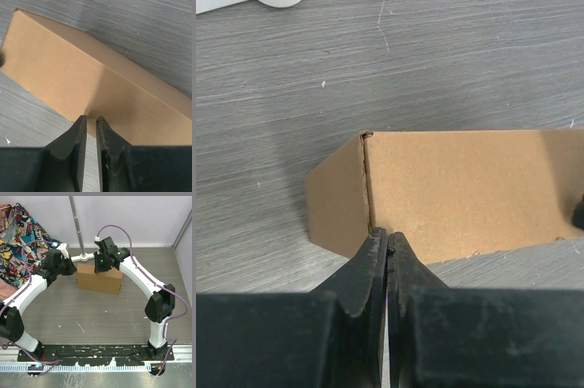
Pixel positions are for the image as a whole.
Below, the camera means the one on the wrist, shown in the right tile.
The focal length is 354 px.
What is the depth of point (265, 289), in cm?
30.2
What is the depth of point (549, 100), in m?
0.439
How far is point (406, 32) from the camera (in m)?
0.374
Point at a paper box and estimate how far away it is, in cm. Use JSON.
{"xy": [502, 188], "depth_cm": 17.5}
